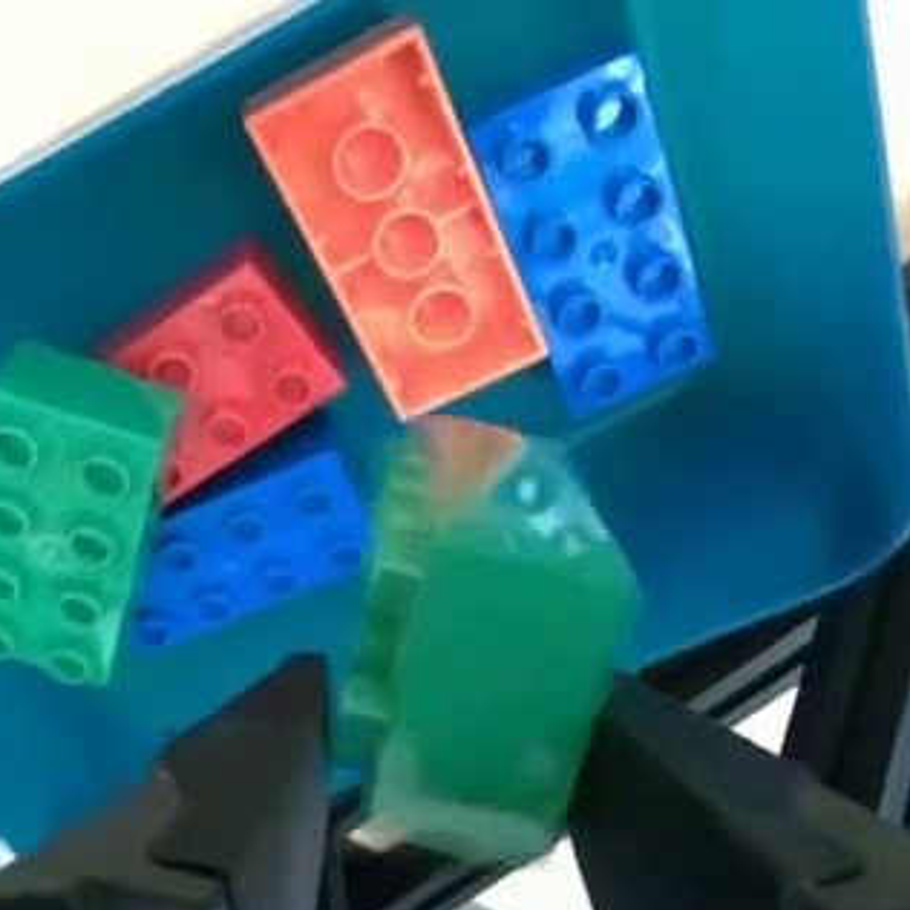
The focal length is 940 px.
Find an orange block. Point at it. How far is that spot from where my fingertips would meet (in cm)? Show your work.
Where the fingertips would meet: pixel (453, 682), depth ~ 10.9 cm
Orange block: pixel (395, 214), depth ~ 15.6 cm
Ahead = object depth - fingertip depth = 15.6 - 10.9 = 4.7 cm
Right of the fingertips ~ -0.5 cm
Down from the fingertips ~ -7.0 cm
Straight-line distance = sqrt(ahead**2 + right**2 + down**2) = sqrt(4.7**2 + (-0.5)**2 + (-7.0)**2) = 8.4 cm
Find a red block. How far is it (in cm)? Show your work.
Pixel: (208, 364)
Edge pixels: (169, 309), (260, 446)
Size in pixels = sqrt((260 - 169)**2 + (446 - 309)**2) = 164 px
Real size ~ 3.2 cm
Distance = focal length * real size / size in pixels = 940 * 3.2 / 164 = 18.3 cm
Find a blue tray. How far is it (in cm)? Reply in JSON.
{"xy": [793, 433], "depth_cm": 17.9}
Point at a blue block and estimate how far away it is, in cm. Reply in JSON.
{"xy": [609, 223], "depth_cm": 16.7}
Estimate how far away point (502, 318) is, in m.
0.17
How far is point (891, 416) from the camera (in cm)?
15.1
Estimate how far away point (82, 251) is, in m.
0.18
